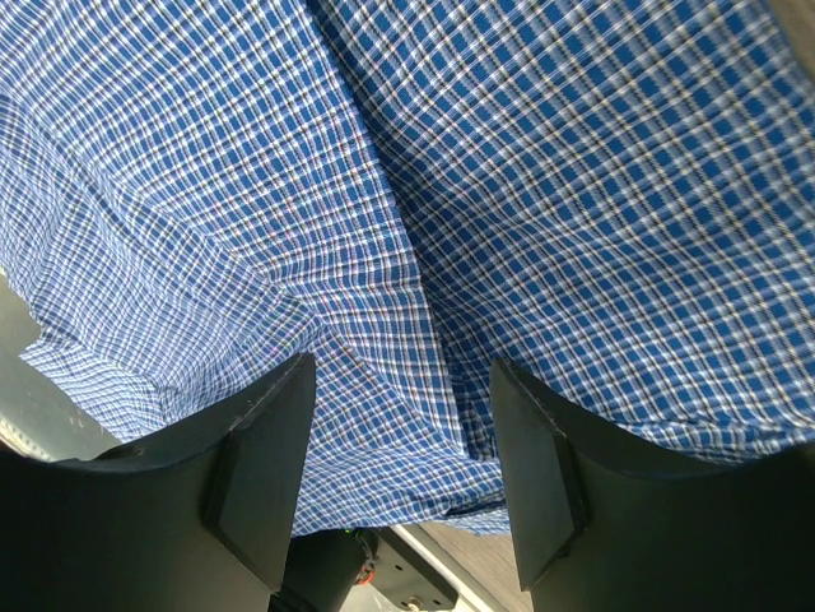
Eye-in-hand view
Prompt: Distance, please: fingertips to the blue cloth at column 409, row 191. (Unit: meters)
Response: 0.058 m

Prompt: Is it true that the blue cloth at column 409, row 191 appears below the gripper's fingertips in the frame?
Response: no

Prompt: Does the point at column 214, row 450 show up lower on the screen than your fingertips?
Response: yes

